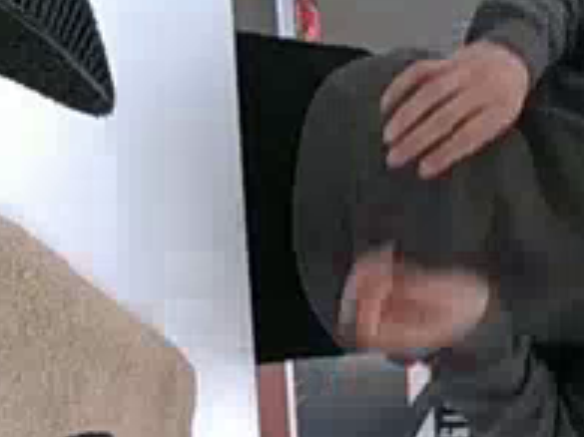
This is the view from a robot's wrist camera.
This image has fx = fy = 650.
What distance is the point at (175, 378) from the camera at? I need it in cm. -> Around 43.9 centimetres.
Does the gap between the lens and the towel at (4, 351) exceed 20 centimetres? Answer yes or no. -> Yes.
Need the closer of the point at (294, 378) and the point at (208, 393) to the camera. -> The point at (208, 393).
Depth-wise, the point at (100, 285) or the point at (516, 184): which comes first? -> The point at (100, 285).
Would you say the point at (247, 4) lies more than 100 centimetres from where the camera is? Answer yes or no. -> Yes.
